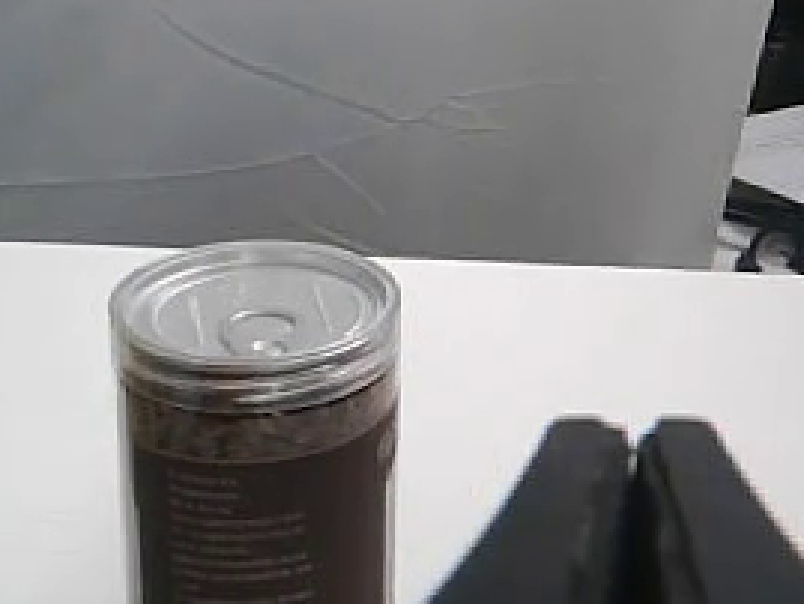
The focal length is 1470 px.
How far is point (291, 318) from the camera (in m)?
0.39
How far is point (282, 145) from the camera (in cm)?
107.3
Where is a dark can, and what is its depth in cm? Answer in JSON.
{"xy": [258, 351], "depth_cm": 37.2}
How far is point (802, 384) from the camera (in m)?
0.62
